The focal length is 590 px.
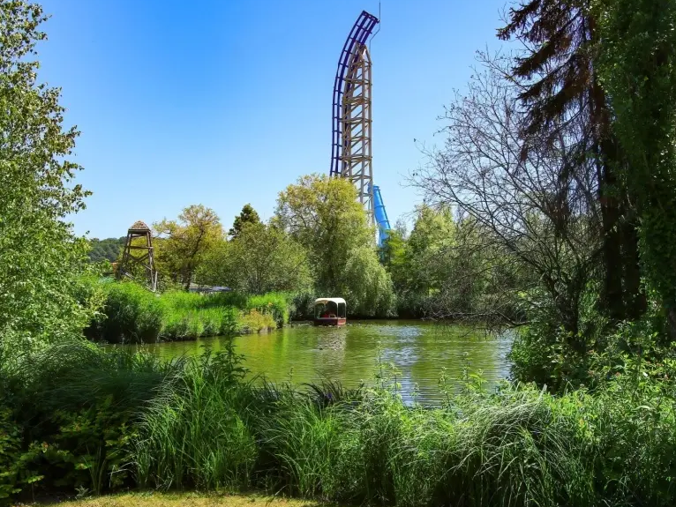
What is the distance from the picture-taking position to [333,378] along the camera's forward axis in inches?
537

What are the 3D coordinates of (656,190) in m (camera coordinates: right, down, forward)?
(3.46, -0.68, 6.42)

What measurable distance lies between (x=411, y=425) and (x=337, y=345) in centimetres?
1744

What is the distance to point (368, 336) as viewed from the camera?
25.0m

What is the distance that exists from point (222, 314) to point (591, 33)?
19526 millimetres

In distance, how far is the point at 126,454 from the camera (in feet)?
14.9

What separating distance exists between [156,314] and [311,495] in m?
18.3

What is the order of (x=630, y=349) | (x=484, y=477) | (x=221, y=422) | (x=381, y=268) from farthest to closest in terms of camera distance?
(x=381, y=268) → (x=630, y=349) → (x=221, y=422) → (x=484, y=477)

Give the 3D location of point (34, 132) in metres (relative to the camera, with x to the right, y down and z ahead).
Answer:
(-3.77, -1.50, 7.31)

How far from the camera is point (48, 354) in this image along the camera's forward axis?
5598 mm

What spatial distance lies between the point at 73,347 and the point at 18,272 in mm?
1737

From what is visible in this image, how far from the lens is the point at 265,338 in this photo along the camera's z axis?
80.0ft

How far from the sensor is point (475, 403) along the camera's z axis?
431 centimetres

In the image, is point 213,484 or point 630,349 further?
point 630,349

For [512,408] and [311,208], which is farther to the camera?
[311,208]

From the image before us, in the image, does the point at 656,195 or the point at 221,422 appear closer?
the point at 221,422

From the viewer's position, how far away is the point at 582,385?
15.6 ft

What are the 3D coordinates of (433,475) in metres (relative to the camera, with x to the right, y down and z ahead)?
(0.65, 1.52, 4.04)

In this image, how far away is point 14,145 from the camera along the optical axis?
23.3 feet

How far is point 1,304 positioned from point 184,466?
12.1ft

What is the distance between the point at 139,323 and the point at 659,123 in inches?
720

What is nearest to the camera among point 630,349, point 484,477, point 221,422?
point 484,477

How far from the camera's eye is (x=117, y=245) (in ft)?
241
